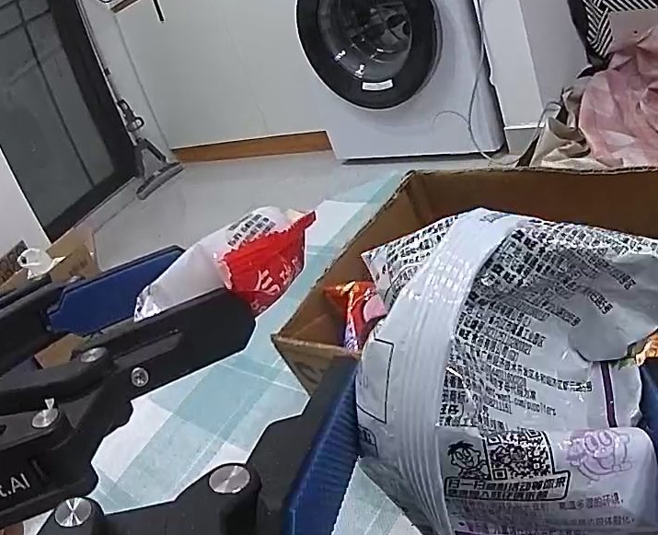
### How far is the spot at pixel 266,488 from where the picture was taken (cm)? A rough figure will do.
It's 8 cm away.

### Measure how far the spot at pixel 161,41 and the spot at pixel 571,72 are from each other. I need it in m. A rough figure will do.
It's about 2.11 m.

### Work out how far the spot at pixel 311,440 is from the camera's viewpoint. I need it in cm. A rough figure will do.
I'd say 10 cm.

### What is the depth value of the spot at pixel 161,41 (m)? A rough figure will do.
Roughly 2.80 m from the viewpoint.

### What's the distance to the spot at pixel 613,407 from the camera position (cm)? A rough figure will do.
Maybe 11 cm.

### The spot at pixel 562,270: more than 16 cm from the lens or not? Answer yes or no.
No

